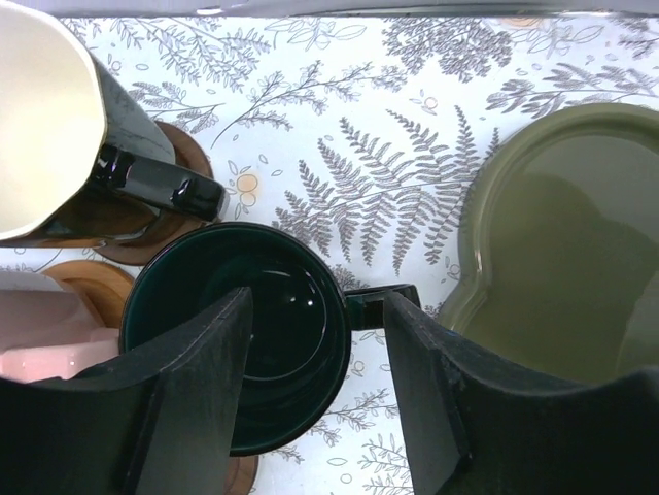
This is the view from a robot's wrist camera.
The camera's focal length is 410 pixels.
### If a cursor that belongs on the pale-lined mug seen at (42, 113) sat on the dark green mug seen at (288, 325) instead, which way would it be off, left or right?
right

### Counting objects from the left edge of the photo, would the dark green mug seen at (288, 325) be counted before the pale-lined mug seen at (42, 113)?
no

